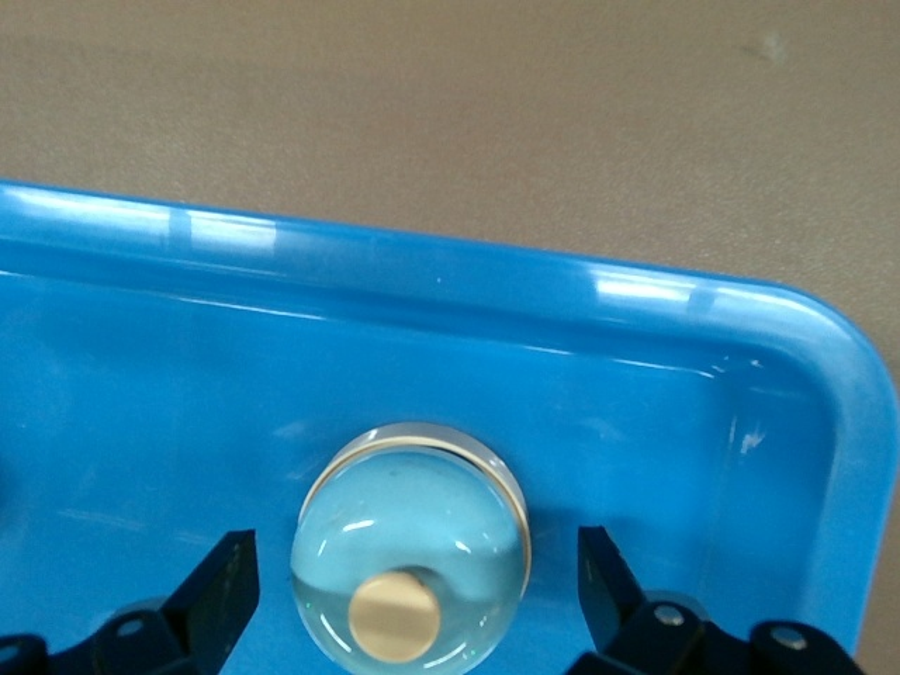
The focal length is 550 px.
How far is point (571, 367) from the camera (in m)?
0.148
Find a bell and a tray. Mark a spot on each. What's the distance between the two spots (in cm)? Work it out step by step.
Bell: at (411, 543), depth: about 12.3 cm
Tray: at (422, 267), depth: about 11.9 cm
Gap across the image: about 6.2 cm
Depth gap = 12.3 - 11.9 = 0.4 cm
Straight-line distance = sqrt(gap across the image^2 + depth gap^2) = sqrt(6.2^2 + 0.4^2) = 6.2 cm
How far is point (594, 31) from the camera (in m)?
0.140
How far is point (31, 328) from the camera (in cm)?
15.7
